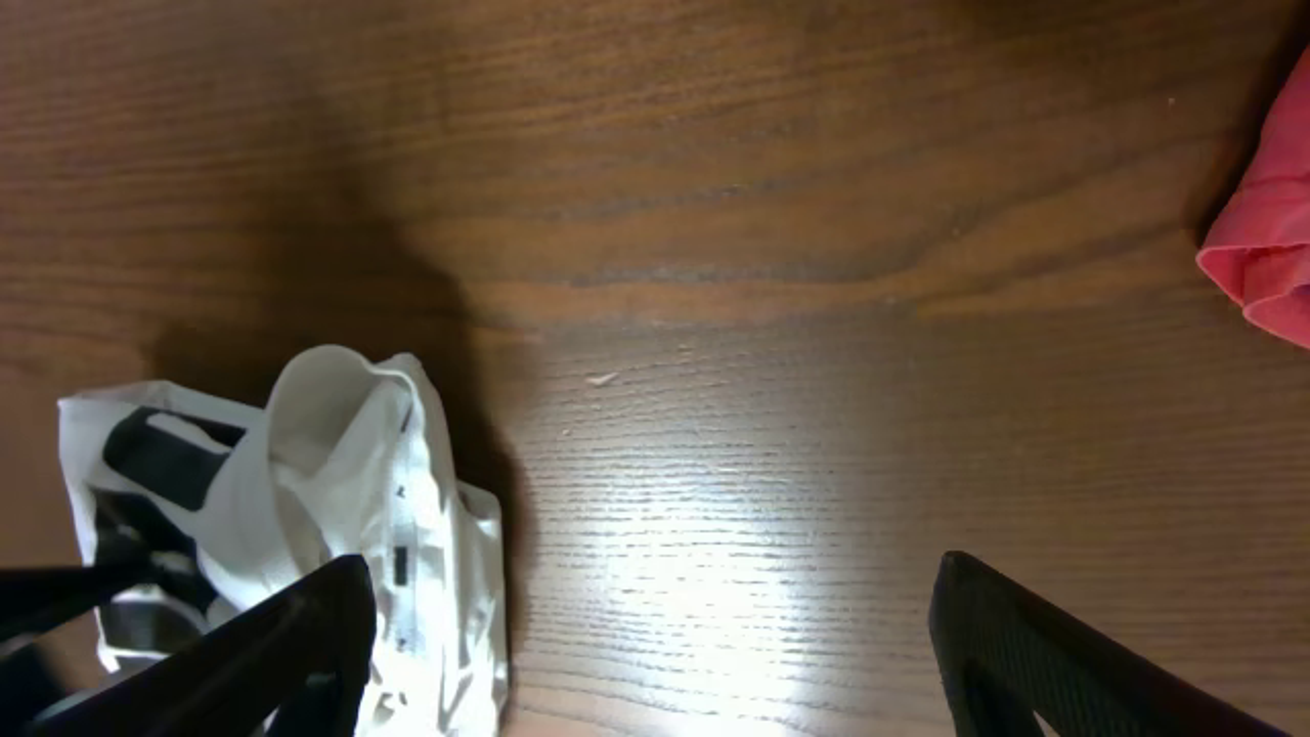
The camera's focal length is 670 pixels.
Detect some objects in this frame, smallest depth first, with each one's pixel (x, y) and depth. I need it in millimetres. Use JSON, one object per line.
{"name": "red cloth", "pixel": [1257, 250], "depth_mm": 190}
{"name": "black and white cloth", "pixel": [346, 453], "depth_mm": 233}

